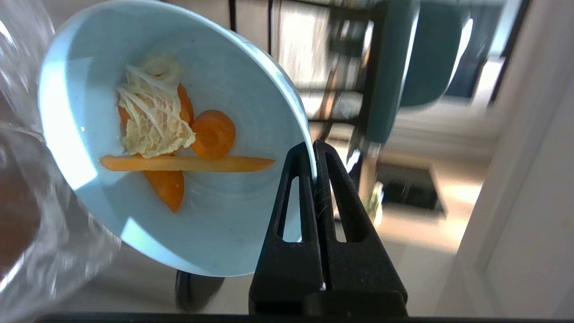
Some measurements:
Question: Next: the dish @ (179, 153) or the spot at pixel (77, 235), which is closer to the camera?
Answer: dish @ (179, 153)

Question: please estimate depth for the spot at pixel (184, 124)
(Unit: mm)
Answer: 147

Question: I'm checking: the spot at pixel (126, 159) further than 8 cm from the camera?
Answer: Yes.

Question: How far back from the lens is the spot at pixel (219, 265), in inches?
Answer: 6.2

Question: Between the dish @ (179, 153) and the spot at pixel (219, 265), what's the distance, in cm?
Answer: 6.6

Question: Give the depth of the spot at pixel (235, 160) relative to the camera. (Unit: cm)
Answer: 15.4

